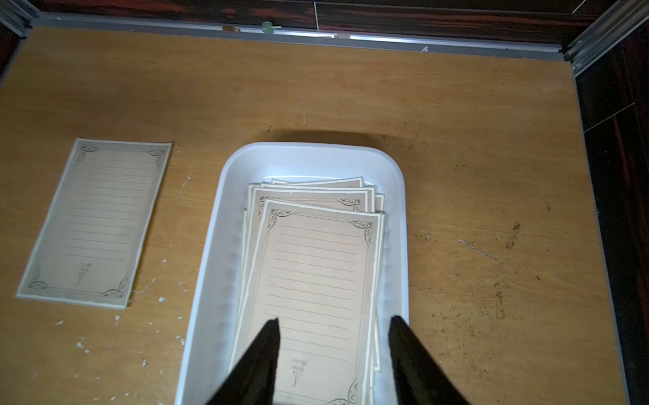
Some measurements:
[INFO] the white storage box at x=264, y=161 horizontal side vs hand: left
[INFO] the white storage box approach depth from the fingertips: 26.2 centimetres
